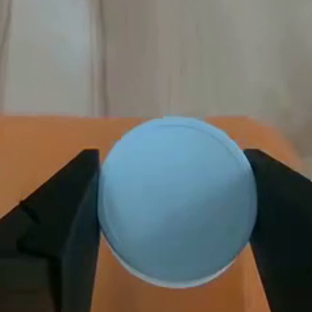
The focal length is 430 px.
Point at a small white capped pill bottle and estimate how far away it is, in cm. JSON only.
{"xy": [177, 200], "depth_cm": 9.2}
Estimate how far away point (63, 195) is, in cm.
8.0
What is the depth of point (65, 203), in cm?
7.6
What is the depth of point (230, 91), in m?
0.223
